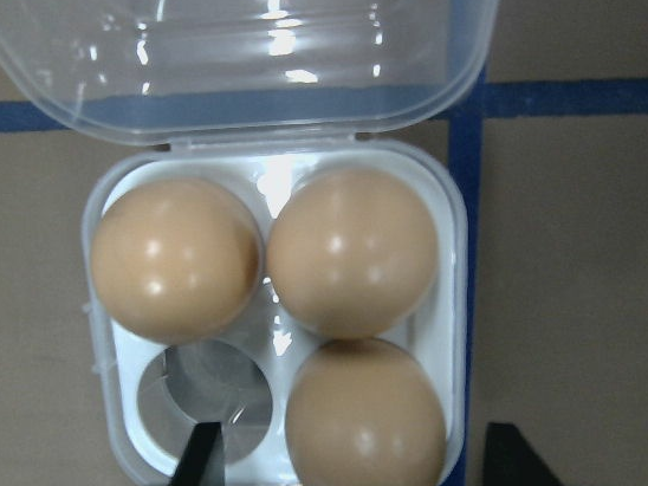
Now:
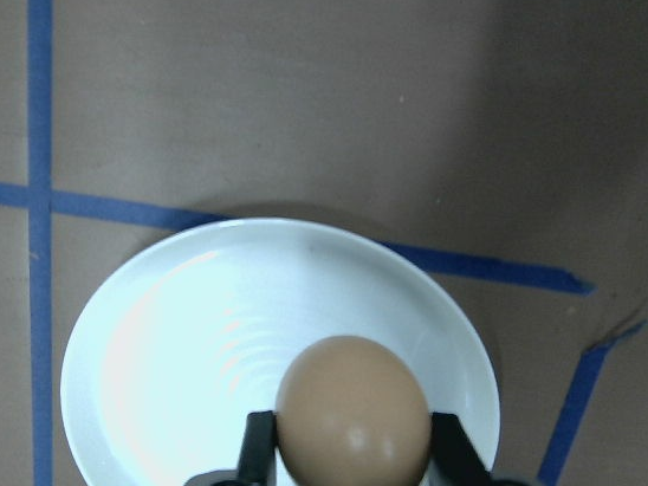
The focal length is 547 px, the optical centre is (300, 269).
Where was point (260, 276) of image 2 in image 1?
out of view
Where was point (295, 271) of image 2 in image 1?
out of view
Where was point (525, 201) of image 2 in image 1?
out of view
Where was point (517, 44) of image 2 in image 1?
out of view
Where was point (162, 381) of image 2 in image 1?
out of view
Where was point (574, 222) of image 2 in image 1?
out of view
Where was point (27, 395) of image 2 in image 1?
out of view
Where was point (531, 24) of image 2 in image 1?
out of view
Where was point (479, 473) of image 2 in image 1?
on the gripper
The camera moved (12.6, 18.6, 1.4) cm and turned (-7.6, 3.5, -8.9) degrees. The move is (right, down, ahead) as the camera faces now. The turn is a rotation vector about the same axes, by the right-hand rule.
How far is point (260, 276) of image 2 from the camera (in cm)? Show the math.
In image 1: out of view, so can't triangulate
Estimated depth ≈ 22.3 cm
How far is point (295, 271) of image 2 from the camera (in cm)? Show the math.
In image 1: out of view, so can't triangulate
Estimated depth ≈ 22.0 cm
